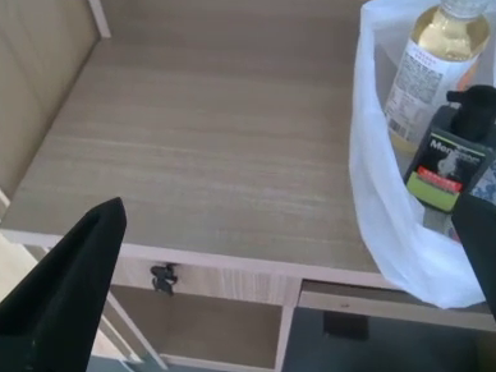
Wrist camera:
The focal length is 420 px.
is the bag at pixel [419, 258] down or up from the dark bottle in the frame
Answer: Down.
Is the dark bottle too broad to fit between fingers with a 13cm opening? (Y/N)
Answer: N.
